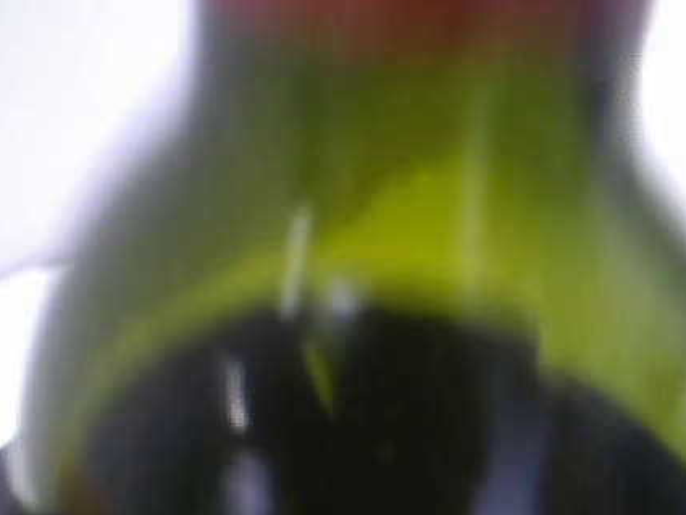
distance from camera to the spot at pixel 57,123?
About 31.3 cm
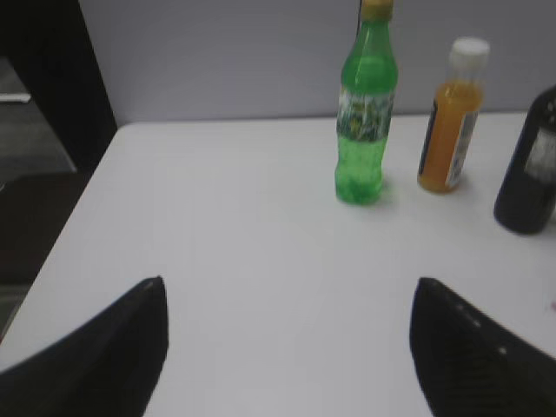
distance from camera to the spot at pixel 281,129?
About 69.6 cm
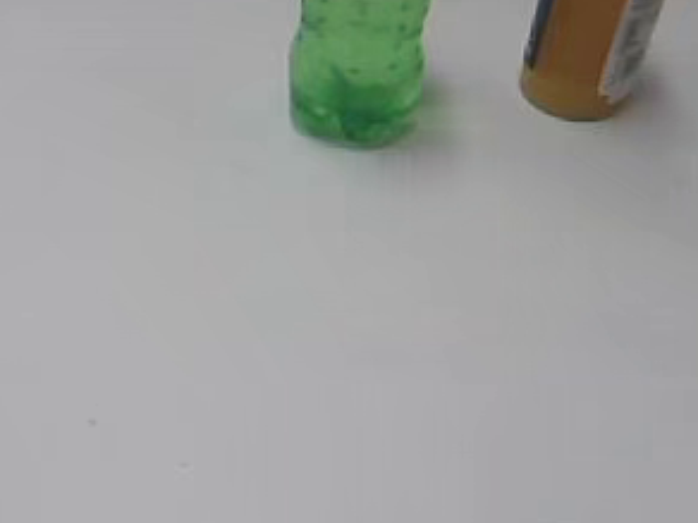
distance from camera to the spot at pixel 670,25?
About 63.1 cm
